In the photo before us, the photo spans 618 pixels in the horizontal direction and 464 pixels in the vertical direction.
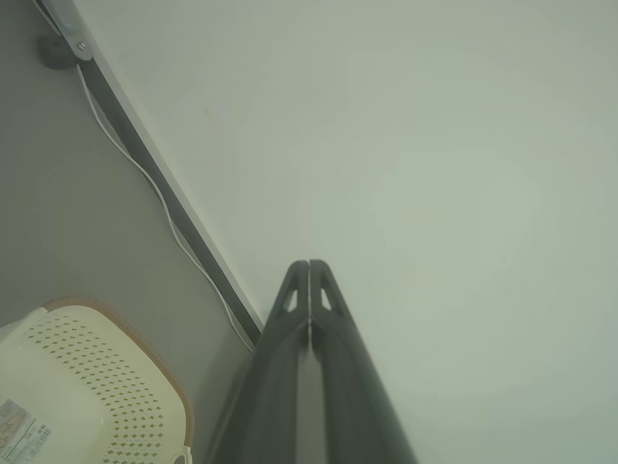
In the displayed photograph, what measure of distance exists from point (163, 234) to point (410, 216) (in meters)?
0.56

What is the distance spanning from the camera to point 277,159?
2.186ft

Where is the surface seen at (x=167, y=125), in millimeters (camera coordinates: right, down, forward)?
(-296, -224, 669)

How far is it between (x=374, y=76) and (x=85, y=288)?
0.62m

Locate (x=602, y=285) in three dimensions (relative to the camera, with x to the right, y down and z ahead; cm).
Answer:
(67.3, 12.2, 67.1)

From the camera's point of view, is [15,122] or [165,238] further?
[165,238]

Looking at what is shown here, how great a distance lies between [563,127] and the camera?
1.770 ft

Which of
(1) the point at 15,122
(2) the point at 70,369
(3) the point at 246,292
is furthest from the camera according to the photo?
(3) the point at 246,292

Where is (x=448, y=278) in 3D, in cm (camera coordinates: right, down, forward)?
(33.7, 11.0, 74.0)

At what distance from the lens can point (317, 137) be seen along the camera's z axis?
63.0 centimetres

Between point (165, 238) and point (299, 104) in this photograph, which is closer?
point (299, 104)

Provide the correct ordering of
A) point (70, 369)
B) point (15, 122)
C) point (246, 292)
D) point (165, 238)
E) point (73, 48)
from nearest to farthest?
point (70, 369) < point (15, 122) < point (73, 48) < point (165, 238) < point (246, 292)

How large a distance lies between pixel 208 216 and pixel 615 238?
895 mm

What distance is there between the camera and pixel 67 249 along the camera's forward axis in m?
0.52

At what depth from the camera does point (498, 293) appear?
2.411 ft

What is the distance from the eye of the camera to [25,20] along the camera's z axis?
0.55m

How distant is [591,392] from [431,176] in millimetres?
838

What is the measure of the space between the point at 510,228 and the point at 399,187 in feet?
0.83

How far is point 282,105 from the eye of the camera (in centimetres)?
61.0

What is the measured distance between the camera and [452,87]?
54.4 cm

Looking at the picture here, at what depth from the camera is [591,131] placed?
53.3cm

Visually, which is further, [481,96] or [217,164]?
[217,164]

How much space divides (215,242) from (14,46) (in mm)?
516
